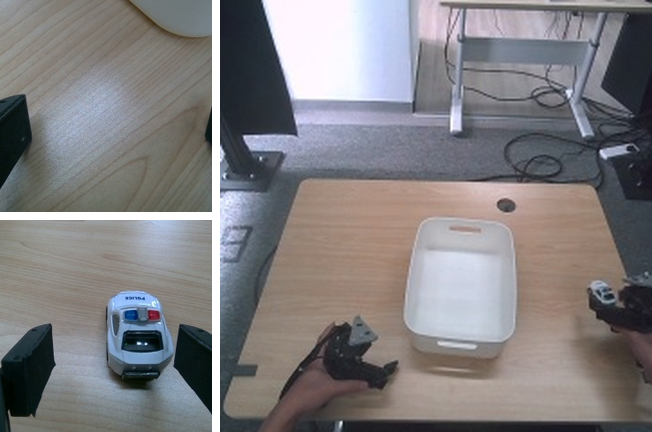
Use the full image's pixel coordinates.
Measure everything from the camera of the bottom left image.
Along the camera's depth axis, how much farther is the wooden table at (44, 273) than point (30, 393) (inches)? Answer in JSON. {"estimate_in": 4.3}
Along the viewing direction, how far away is the white toy police car at (138, 336) (inches)? Answer in JSON. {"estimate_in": 4.5}
Is the camera more than 9 in away from point (147, 283)? Answer in JSON. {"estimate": false}
What is the distance between the camera and point (59, 233) (inches)? Answer in JSON. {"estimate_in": 8.2}
Which has the larger depth value, point (100, 315) or point (193, 418)? Answer in JSON. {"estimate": "point (100, 315)"}
Camera-to-point (66, 316) range (inches)? Answer in JSON. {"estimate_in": 6.2}
